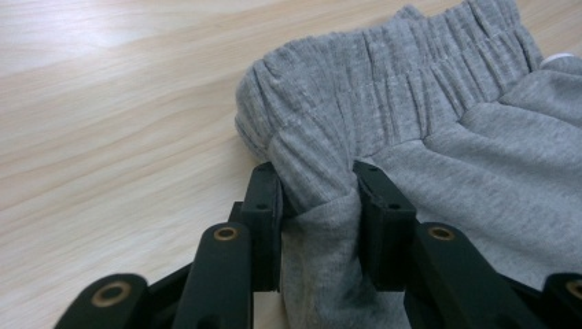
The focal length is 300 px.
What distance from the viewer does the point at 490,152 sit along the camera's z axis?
128 mm

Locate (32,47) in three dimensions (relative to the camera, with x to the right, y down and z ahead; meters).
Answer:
(-0.114, -0.052, 0.131)

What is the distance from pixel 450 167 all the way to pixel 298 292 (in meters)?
0.078

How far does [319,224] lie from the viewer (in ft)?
0.279

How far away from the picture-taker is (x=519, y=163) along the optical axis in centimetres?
12.5

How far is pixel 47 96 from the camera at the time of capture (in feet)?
0.405

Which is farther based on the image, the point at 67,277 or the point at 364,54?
the point at 364,54

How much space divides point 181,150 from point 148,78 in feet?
0.129

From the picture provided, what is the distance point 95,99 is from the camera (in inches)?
4.99

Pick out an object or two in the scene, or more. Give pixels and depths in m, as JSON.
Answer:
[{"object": "shorts", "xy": [413, 89], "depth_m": 0.142}]

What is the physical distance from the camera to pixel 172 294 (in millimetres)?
65

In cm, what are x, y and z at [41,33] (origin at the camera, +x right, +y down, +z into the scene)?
(-11.3, -6.0, 13.4)

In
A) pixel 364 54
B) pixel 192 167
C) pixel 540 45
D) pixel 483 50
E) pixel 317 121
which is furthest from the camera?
pixel 540 45

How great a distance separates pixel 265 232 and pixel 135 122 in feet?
0.285

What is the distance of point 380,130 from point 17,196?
0.143 metres

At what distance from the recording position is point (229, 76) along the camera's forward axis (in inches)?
5.64

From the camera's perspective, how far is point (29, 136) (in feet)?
0.381

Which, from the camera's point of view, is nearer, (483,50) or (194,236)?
(194,236)
